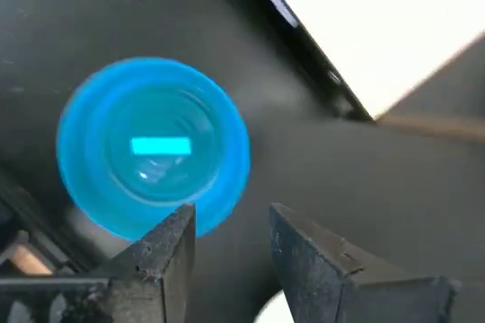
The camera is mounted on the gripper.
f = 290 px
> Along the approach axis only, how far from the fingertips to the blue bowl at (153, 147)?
Roughly 0.123m.
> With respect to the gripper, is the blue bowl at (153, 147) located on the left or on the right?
Easy: left.
